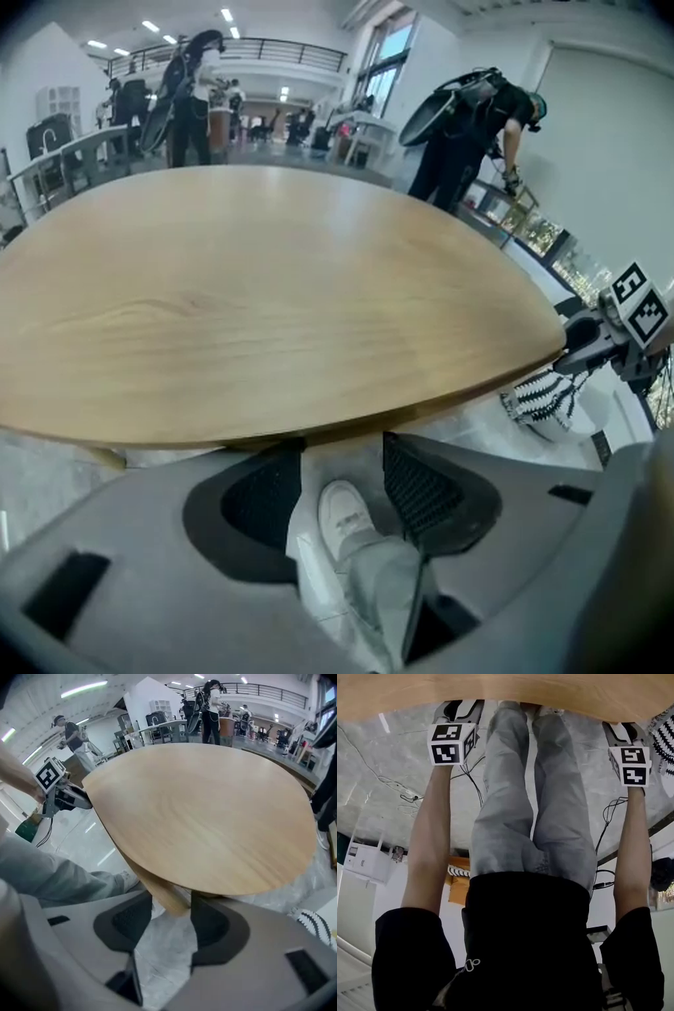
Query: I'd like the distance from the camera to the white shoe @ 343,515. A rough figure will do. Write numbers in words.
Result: Thirty-three centimetres
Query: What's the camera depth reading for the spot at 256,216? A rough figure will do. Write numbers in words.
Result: Thirteen centimetres
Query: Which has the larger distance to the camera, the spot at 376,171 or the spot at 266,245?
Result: The spot at 376,171
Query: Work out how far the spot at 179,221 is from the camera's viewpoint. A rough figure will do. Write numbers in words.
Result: Twelve centimetres
